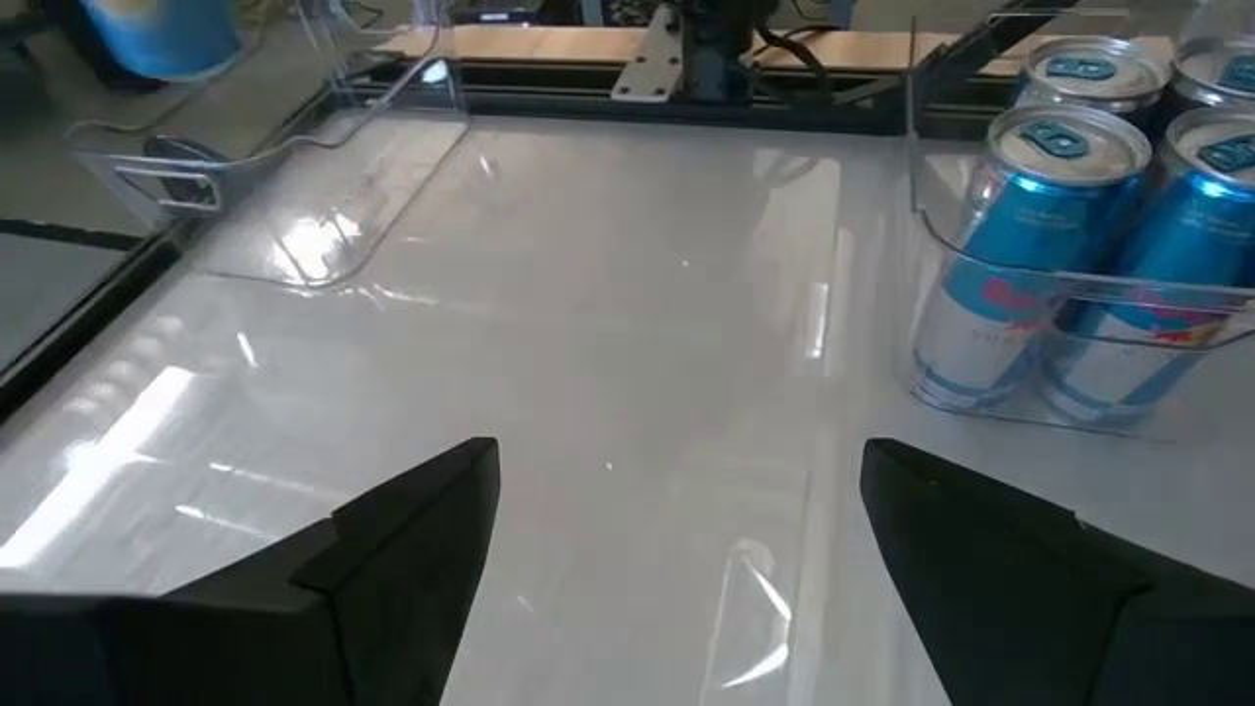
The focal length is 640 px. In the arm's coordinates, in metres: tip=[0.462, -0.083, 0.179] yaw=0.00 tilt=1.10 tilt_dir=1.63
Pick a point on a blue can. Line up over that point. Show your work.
Blue can: pixel (171, 38)
Going straight down, the gripper lands: below the image
Offset right in the image: about -0.259 m
Offset up in the image: about 0.291 m
Image right, in the arm's axes = (cos(yaw), sin(yaw)) = (cos(0.00), sin(0.00)) = (1.000, 0.000)
Image up, in the arm's axes = (-sin(yaw), cos(yaw)) = (0.000, 1.000)
Move = offset right * image right + offset up * image up = -0.259 * (1.000, 0.000) + 0.291 * (0.000, 1.000) = (-0.259, 0.291) m
New position = tip + move = (0.462, -0.083) + (-0.259, 0.291) = (0.203, 0.208) m
Length of the move = sqrt((-0.259)^2 + 0.291^2) = 0.390 m
Already lined up (within 0.02 m)? 0.390 >= 0.02, so no
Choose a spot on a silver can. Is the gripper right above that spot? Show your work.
Silver can: pixel (1095, 71)
Going straight down, the gripper lands: below the image
Offset right in the image: about 0.177 m
Offset up in the image: about 0.203 m
Image right, in the arm's axes = (cos(yaw), sin(yaw)) = (cos(0.00), sin(0.00)) = (1.000, 0.000)
Image up, in the arm's axes = (-sin(yaw), cos(yaw)) = (0.000, 1.000)
Move = offset right * image right + offset up * image up = 0.177 * (1.000, 0.000) + 0.203 * (0.000, 1.000) = (0.177, 0.203) m
New position = tip + move = (0.462, -0.083) + (0.177, 0.203) = (0.639, 0.120) m
Length of the move = sqrt(0.177^2 + 0.203^2) = 0.269 m
Lined up (within 0.02 m)? 0.269 >= 0.02, so no
